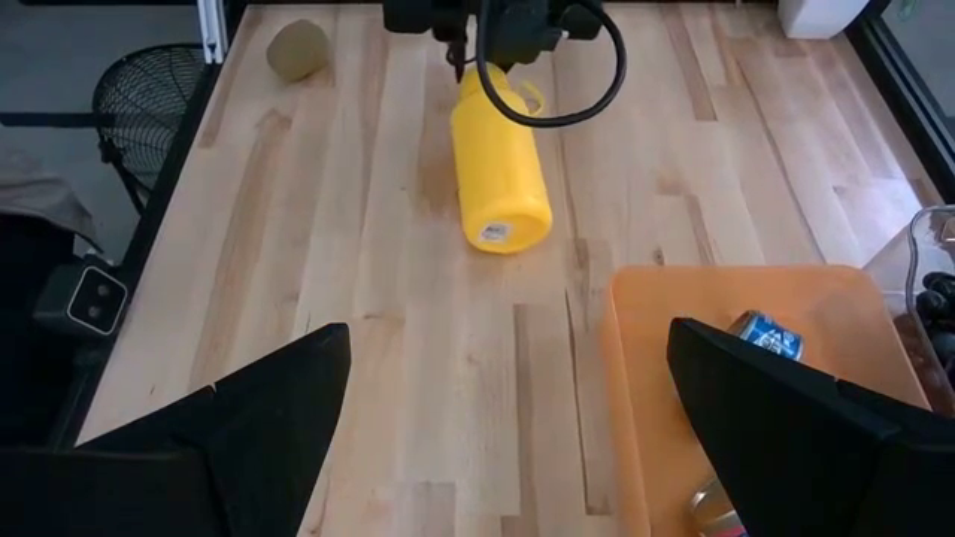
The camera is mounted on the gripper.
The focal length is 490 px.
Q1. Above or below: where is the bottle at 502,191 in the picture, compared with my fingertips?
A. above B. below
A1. A

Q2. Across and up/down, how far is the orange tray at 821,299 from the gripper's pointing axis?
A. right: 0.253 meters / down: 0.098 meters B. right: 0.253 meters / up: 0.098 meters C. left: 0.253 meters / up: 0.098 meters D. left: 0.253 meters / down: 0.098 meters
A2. A

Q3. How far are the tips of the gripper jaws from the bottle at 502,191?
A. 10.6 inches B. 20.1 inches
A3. A

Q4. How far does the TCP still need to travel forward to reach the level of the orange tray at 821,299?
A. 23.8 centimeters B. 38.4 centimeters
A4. A

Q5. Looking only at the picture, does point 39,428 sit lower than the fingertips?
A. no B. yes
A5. B

